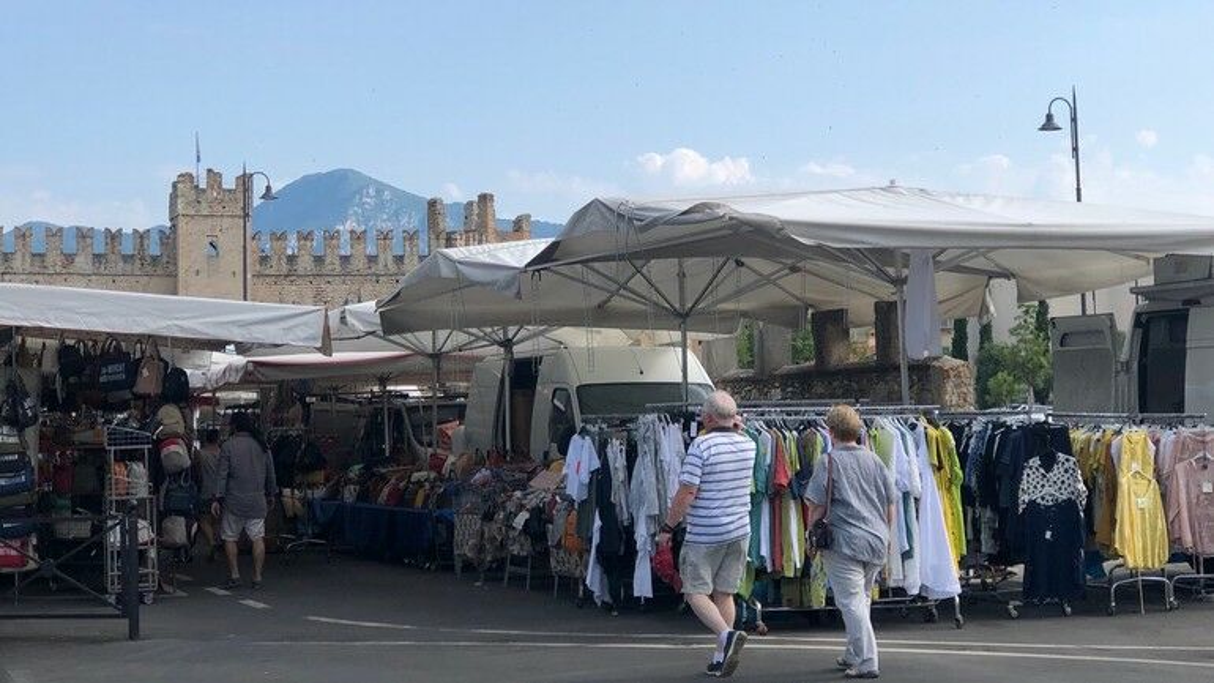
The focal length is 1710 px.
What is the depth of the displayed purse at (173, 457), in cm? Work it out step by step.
Opposite edges: (174, 437), (174, 474)
Physical span ≈ 33.2 cm
Span in the image = 474 - 437 = 37 px
Depth = focal length × physical span / span in the image = 1710 × 33.2 / 37 = 1534.4 cm
